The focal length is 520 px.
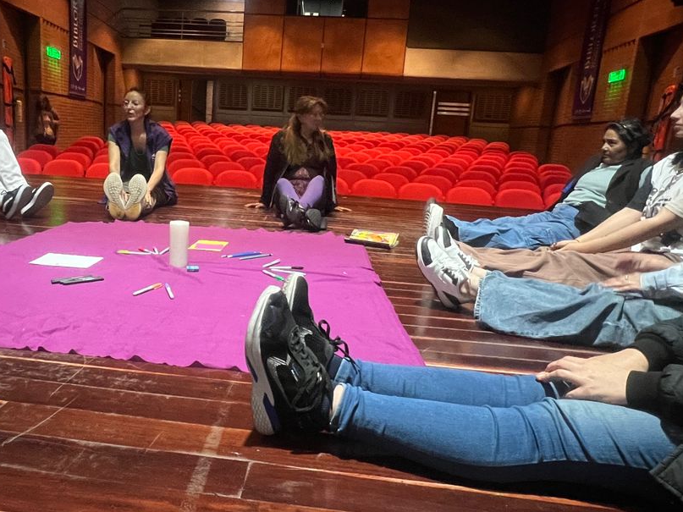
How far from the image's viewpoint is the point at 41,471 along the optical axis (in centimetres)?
103

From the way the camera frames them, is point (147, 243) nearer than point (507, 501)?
No

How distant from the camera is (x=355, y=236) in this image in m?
3.46

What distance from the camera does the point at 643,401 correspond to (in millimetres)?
1128

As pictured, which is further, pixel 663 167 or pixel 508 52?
pixel 508 52

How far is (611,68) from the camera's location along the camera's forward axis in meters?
9.52

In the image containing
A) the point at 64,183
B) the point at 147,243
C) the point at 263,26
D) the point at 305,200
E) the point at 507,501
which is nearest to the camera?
the point at 507,501

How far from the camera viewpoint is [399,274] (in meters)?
2.92

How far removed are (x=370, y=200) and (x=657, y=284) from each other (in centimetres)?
348

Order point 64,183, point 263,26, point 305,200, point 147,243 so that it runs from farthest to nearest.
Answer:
point 263,26
point 64,183
point 305,200
point 147,243

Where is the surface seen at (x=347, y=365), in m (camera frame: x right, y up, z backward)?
(0.00, -0.28, -1.37)

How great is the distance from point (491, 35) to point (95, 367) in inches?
527

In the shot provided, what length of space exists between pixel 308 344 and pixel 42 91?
368 inches

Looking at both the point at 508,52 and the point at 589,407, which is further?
the point at 508,52

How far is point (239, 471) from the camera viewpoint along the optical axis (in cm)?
114

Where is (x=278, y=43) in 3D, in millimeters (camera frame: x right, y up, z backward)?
(-1641, 5271, -12691)

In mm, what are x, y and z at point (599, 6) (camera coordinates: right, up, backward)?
(4402, 4413, -9930)

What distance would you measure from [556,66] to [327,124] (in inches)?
232

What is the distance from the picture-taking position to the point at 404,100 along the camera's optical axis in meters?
15.0

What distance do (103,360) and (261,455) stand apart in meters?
0.67

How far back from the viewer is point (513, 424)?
3.87 feet

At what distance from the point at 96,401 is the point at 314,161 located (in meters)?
2.92

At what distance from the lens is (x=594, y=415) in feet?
3.88
